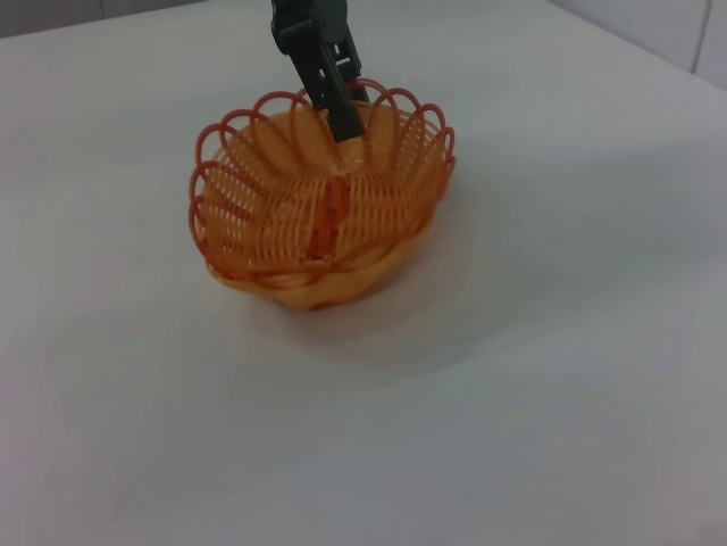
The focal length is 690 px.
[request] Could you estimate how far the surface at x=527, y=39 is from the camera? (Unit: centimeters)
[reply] Somewhere near 60.6cm.
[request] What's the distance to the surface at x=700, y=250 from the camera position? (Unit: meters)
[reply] 0.360m from the camera.
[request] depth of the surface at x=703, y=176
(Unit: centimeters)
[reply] Depth: 41.5cm.
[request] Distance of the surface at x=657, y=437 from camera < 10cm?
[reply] nope
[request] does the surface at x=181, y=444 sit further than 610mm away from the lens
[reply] nope
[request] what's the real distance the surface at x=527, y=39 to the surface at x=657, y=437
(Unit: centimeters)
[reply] ~43.1cm
